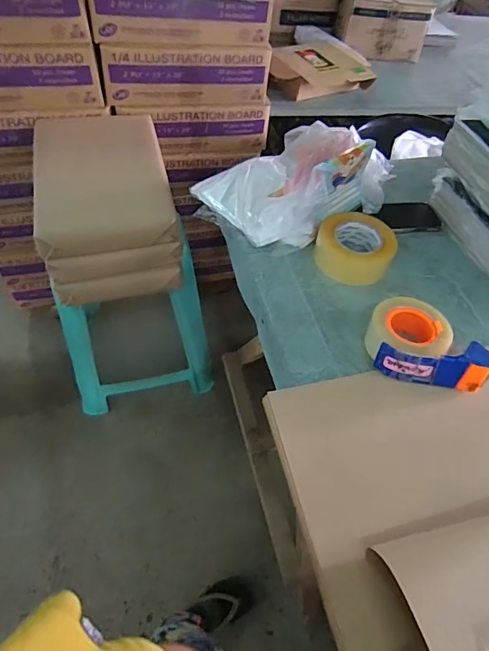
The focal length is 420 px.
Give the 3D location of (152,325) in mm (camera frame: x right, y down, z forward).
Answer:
(-279, -3, 1324)

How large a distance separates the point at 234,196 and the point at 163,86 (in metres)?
0.474

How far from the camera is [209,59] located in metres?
1.009

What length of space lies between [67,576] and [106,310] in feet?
2.391

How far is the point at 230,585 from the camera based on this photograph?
1.212m

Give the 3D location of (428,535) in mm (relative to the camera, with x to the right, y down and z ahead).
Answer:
(181, 206, 419)

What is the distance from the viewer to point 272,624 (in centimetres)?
118.3

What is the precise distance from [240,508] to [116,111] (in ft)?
3.775

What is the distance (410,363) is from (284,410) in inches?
7.43

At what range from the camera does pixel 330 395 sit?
0.619 meters

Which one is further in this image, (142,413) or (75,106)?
(142,413)

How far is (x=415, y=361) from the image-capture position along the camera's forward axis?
545mm

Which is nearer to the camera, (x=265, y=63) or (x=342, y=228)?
(x=342, y=228)

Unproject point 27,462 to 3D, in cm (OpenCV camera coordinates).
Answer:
(-66.3, 41.6, 137.7)

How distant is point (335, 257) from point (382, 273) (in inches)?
3.33

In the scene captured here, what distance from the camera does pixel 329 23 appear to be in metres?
1.595

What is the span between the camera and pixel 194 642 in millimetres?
778

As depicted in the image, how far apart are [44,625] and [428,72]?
1926mm

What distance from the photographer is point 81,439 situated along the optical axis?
1410 mm

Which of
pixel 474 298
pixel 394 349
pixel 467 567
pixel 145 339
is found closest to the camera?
pixel 467 567

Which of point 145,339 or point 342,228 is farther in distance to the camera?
point 145,339

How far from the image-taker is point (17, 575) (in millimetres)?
1228

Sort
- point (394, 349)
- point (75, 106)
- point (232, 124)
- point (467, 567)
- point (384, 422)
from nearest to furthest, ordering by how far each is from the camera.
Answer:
point (467, 567) → point (394, 349) → point (384, 422) → point (75, 106) → point (232, 124)
